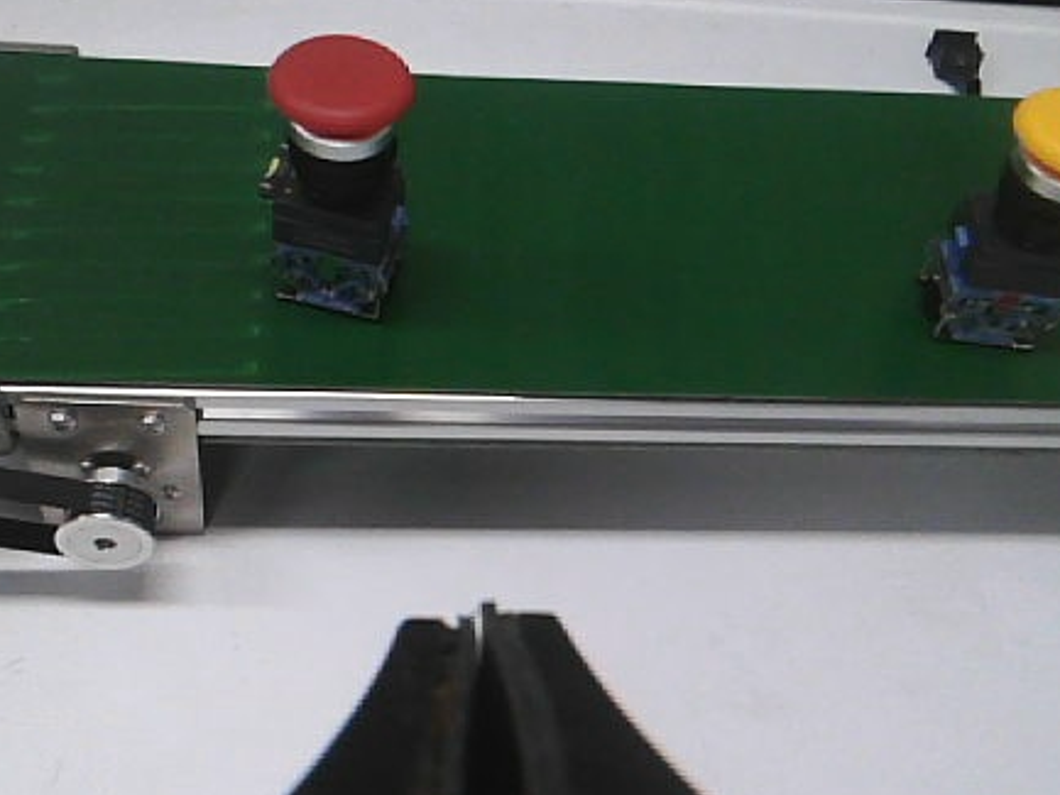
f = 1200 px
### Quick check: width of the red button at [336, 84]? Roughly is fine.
The real width of the red button at [336, 84] is roughly 4 cm.

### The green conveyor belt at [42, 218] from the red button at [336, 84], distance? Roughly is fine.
The Euclidean distance from the green conveyor belt at [42, 218] to the red button at [336, 84] measures 12 cm.

